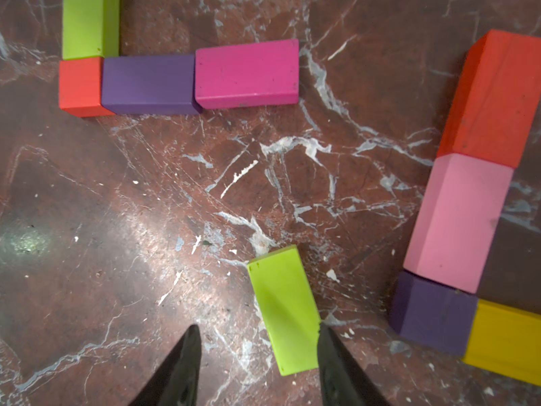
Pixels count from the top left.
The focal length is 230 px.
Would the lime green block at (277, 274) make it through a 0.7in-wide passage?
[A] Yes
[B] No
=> B
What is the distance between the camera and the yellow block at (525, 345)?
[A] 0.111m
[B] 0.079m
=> A
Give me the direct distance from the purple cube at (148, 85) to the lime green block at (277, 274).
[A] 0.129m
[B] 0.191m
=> A
